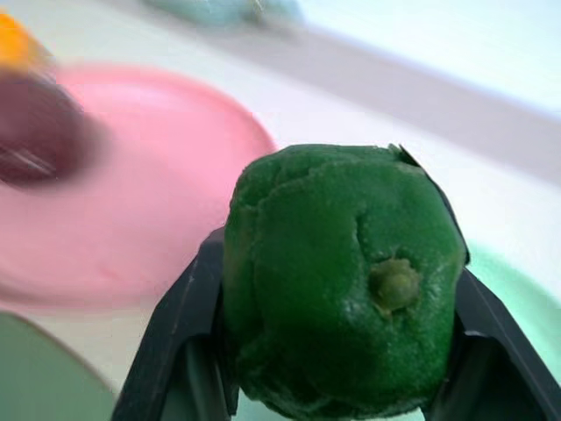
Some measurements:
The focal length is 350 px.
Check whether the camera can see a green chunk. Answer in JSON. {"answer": true}
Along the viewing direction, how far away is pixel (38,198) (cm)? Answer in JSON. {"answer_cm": 18.1}
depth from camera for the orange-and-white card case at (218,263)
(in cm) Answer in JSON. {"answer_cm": null}
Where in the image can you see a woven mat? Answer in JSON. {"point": null}
